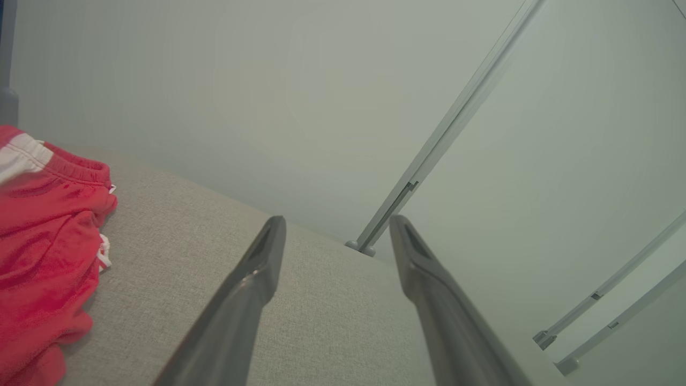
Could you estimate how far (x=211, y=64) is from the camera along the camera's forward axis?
59.5 centimetres

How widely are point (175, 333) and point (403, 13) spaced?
0.714 metres

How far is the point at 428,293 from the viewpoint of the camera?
0.234 feet

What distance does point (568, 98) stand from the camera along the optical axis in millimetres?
714

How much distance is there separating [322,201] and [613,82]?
89.2cm

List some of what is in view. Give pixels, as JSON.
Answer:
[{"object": "garment", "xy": [43, 240]}]

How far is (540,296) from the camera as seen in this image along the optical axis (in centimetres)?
105.6

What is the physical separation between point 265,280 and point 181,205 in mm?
354

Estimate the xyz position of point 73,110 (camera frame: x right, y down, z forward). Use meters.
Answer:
(-0.651, -0.226, 0.601)

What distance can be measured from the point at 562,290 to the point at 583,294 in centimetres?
11.8

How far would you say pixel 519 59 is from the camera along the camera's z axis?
661 millimetres

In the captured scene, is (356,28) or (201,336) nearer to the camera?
(201,336)

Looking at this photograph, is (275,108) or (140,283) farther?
(275,108)

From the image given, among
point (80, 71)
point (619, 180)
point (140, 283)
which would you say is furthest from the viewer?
point (619, 180)

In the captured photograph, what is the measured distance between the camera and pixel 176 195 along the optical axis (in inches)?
15.10

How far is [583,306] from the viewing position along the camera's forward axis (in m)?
1.082

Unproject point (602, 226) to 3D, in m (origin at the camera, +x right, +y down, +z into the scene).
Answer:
(0.937, 0.083, 0.919)

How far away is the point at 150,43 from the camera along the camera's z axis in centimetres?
56.2
